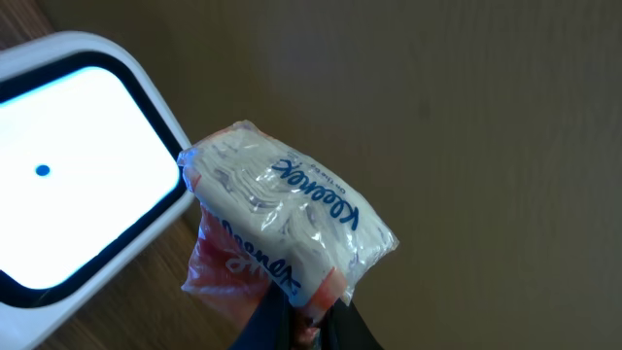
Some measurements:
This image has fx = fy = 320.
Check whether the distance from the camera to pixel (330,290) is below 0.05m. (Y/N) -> N
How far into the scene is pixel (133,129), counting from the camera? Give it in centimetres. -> Approximately 13.7cm.
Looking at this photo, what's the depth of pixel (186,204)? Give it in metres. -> Its depth is about 0.160m.
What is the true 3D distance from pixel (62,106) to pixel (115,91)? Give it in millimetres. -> ~20mm
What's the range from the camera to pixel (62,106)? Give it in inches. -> It's 4.6in away.
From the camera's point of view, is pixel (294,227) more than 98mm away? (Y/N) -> N
